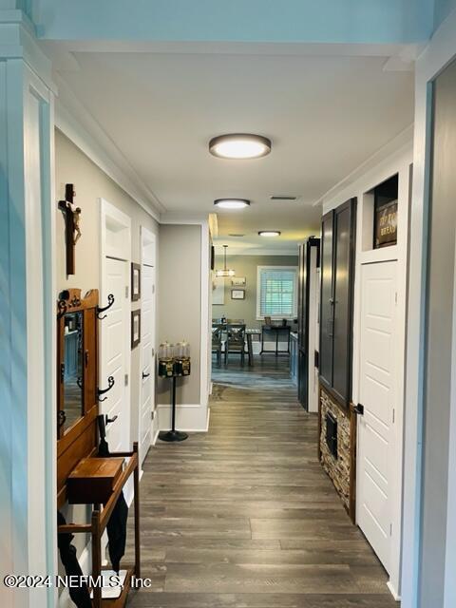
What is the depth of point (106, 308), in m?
2.29
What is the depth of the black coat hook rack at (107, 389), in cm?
235.0
